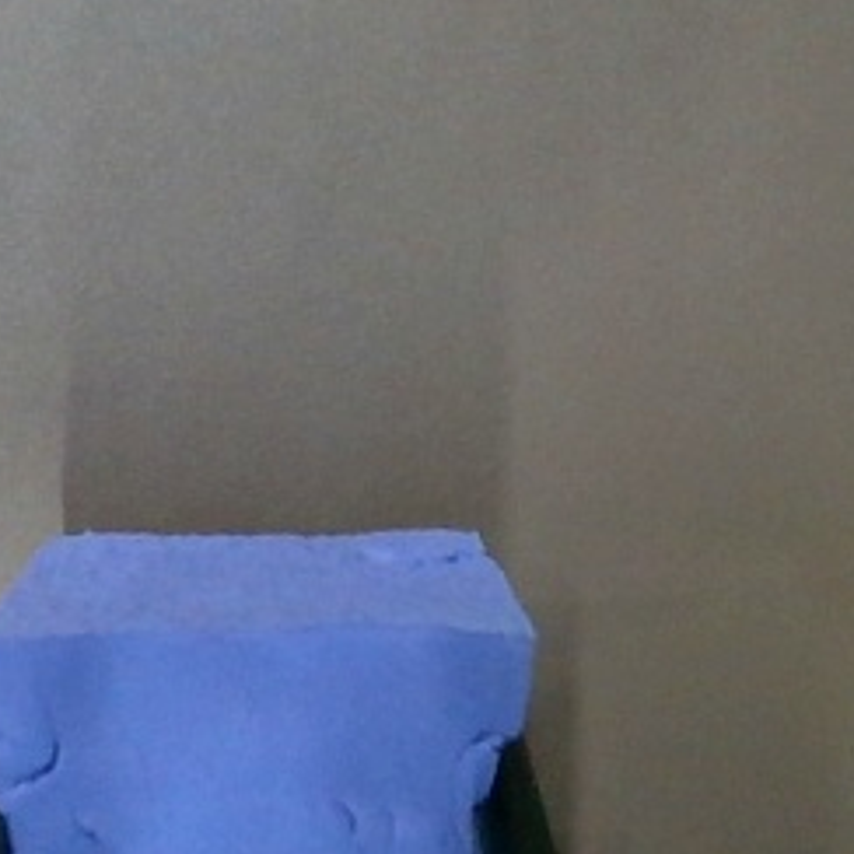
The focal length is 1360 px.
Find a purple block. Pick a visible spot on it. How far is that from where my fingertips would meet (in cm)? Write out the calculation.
Where the fingertips would meet: pixel (254, 796), depth ≈ 16.4 cm
Purple block: pixel (239, 733), depth ≈ 13.5 cm
Forward = object depth − fingertip depth = 13.5 − 16.4 = -2.9 cm
Right of the fingertips ≈ 0.0 cm
Down from the fingertips ≈ -1.7 cm
Total distance = √(forward² + right² + down²) = √((-2.9)² + 0.0² + (-1.7)²) = 3.4 cm
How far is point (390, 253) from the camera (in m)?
0.206
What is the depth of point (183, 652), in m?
0.135
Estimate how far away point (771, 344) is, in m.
0.217
